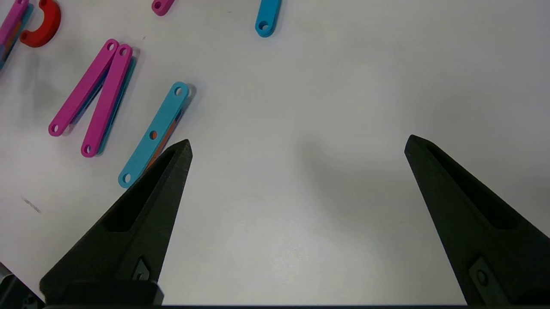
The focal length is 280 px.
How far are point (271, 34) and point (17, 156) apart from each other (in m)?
0.339

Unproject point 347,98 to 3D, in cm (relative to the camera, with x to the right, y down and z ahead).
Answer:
(6.1, -5.1, 24.1)

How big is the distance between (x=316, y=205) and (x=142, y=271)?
0.170 metres

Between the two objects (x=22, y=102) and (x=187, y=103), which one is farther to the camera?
(x=22, y=102)

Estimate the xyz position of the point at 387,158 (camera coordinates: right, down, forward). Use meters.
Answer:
(0.089, 0.000, 0.225)

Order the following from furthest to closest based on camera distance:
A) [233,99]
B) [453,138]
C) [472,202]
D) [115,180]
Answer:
1. [115,180]
2. [233,99]
3. [453,138]
4. [472,202]

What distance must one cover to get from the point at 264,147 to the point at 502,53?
0.669ft

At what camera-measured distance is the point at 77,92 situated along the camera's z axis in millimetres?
310

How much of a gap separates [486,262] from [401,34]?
0.219 metres

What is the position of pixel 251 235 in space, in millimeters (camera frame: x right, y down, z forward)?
(-22, 67, 243)

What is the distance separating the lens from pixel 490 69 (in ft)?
0.709

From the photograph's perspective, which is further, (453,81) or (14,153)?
(14,153)

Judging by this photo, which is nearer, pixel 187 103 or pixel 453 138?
pixel 453 138

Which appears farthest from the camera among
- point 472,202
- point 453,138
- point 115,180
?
point 115,180

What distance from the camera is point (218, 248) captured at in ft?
0.816

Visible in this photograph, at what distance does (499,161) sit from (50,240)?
0.433 m

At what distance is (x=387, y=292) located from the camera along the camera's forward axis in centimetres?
20.8

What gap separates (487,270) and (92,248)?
10.3cm

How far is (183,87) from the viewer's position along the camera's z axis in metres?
0.273

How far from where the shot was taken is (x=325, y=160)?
237mm

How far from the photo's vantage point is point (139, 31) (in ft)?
1.036

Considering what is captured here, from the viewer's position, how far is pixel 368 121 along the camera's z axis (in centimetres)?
23.3

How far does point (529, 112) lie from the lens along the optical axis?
0.205 m
